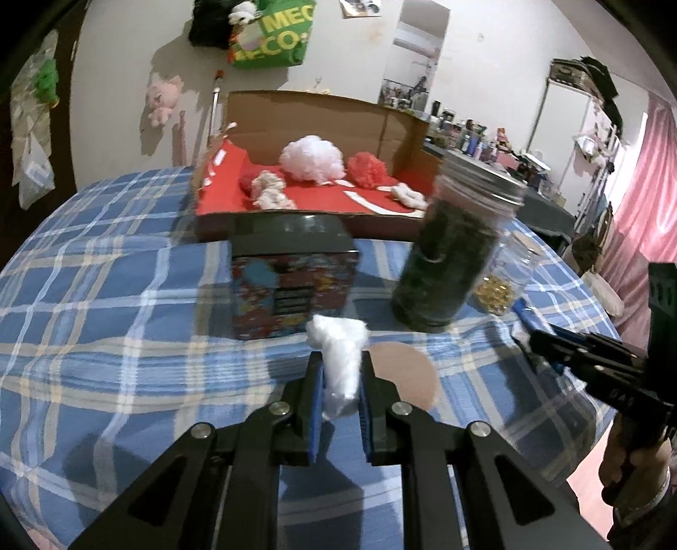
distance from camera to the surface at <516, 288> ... 21cm
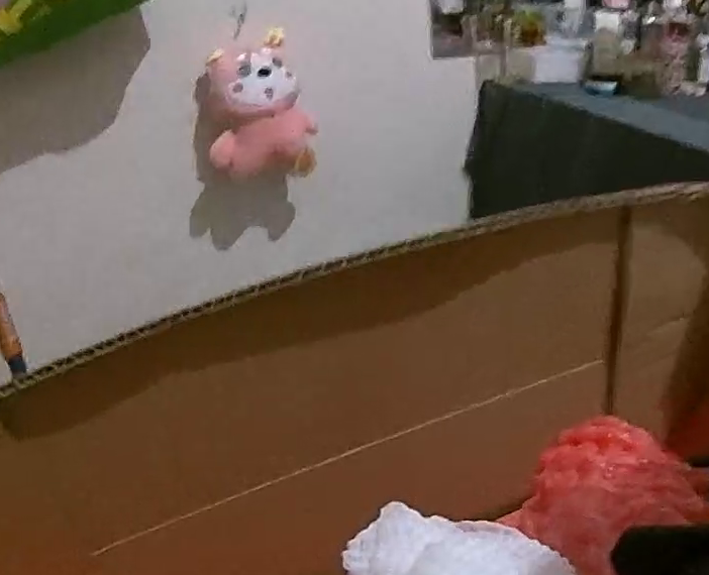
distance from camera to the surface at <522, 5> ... 111cm
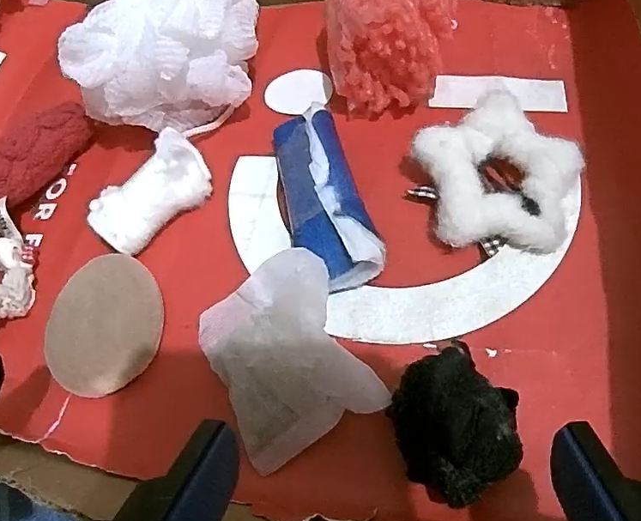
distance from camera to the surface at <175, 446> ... 16cm
